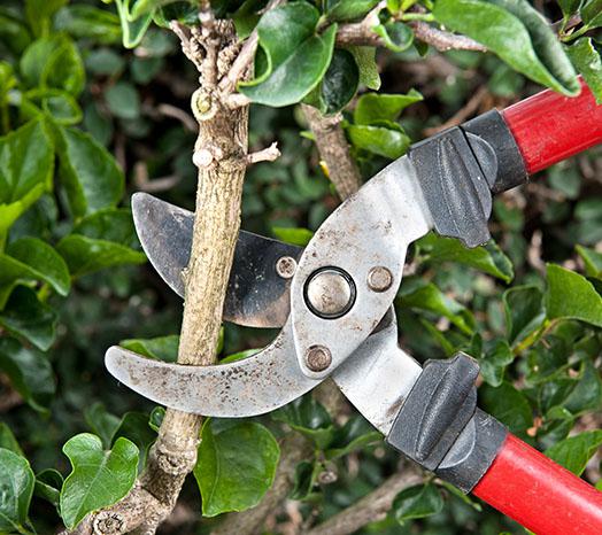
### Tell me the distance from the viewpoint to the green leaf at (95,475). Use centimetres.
The depth is 54.0 centimetres.

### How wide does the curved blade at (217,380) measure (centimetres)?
Close to 1.9 centimetres.

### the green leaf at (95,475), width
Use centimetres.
2.7 centimetres or so.

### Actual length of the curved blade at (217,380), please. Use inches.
It's 3.0 inches long.

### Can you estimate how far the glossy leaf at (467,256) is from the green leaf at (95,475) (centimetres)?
Straight line: 19.2 centimetres.

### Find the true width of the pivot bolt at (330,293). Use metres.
Probably around 0.019 metres.

